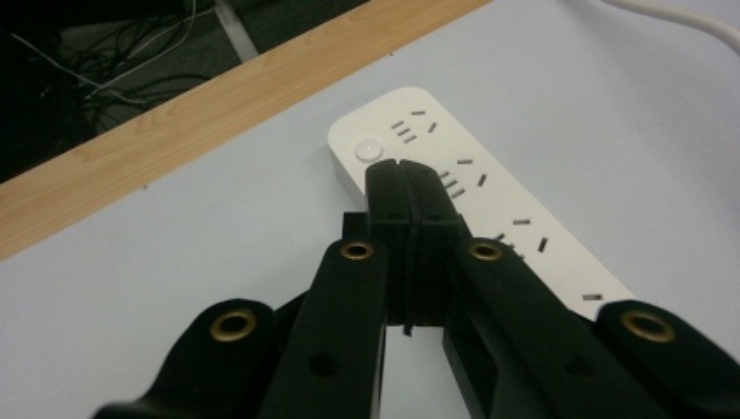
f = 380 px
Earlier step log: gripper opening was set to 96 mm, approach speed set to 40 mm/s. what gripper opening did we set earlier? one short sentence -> The gripper opening was set to 96 mm.
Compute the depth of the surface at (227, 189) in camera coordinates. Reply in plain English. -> It's about 25.0 centimetres away.
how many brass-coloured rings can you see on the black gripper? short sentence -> There are four brass-coloured rings visible on the gripper.
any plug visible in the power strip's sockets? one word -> No
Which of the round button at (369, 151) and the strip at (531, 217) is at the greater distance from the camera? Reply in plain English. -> the round button
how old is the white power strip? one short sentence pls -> I can't tell the power strip's age from a photo.
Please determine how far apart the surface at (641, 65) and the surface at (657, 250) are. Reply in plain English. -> roughly 14.0 centimetres
